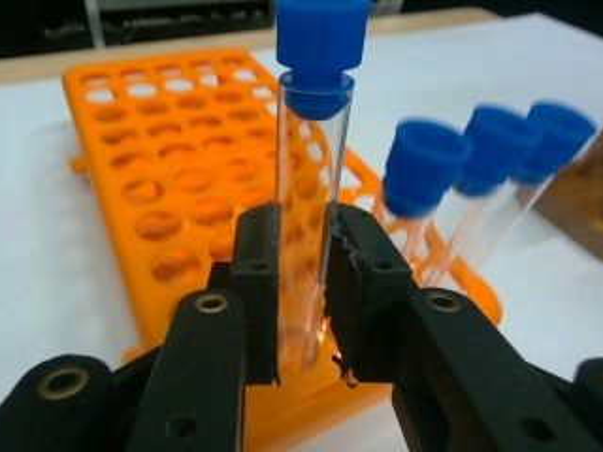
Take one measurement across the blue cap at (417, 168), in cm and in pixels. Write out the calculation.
Physical size ≈ 1.4 cm
Opposite edges: (387, 160), (452, 179)
Size in the image = √((452 - 387)² + (179 - 160)²) = 68 px
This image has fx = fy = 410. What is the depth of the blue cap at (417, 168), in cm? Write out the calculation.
Depth = focal length · physical size / size in the image = 410 · 1.4 / 68 = 8.4 cm
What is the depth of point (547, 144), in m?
0.104
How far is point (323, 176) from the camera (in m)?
0.074
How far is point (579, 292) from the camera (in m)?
0.220
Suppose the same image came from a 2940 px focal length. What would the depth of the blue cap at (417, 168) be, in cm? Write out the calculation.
Depth = focal length · physical size / size in the image = 2940 · 1.4 / 68 = 60.5 cm
